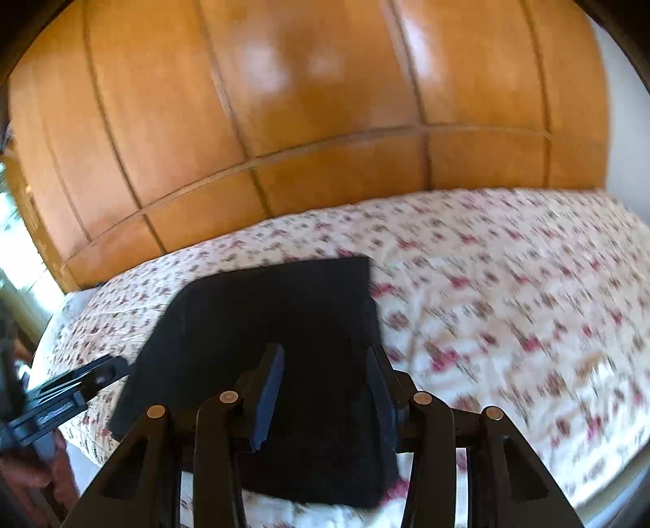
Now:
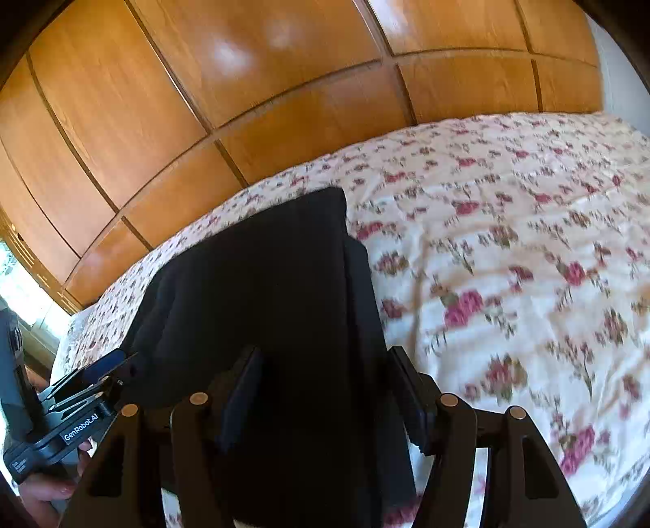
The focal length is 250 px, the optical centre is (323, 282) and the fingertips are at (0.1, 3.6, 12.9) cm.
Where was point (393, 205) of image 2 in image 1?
[402, 271]
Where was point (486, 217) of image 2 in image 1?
[473, 292]
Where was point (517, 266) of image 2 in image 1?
[487, 334]
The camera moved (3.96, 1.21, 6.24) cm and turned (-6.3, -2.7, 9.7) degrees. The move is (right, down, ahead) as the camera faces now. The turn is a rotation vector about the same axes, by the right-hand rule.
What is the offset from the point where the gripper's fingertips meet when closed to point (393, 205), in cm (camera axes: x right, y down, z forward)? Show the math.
In image 1: (402, 271)
Lens distortion: too large to triangulate
Estimated depth ≈ 24.1 cm
Right of the camera ≈ 7.2 cm
Down from the camera ≈ -7.9 cm
From the fingertips = (right, down, depth) - fingertips = (7.2, -7.9, 24.1) - (0.1, 3.6, 12.9) = (7.1, -11.5, 11.2) cm
If I closed now, would that point be between the fingertips? no
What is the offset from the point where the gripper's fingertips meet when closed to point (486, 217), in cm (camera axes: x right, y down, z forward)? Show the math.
In image 1: (473, 292)
Lens distortion: too large to triangulate
Estimated depth ≈ 18.2 cm
Right of the camera ≈ 14.5 cm
Down from the camera ≈ -5.9 cm
From the fingertips = (right, down, depth) - fingertips = (14.5, -5.9, 18.2) - (0.1, 3.6, 12.9) = (14.4, -9.5, 5.3) cm
If I closed now, would that point be between the fingertips? no
